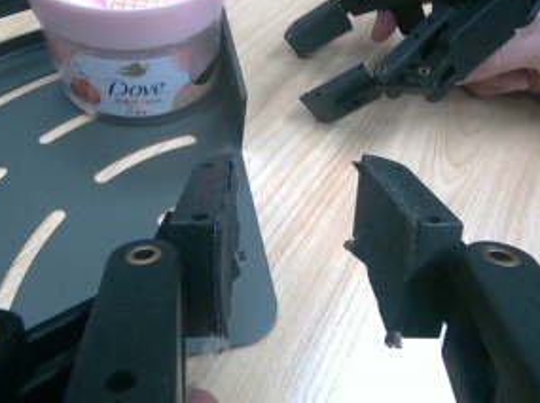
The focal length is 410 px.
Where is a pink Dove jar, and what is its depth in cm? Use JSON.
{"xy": [127, 2], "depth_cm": 17.4}
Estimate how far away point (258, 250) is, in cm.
19.0
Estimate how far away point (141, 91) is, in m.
0.20
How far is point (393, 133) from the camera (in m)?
0.25
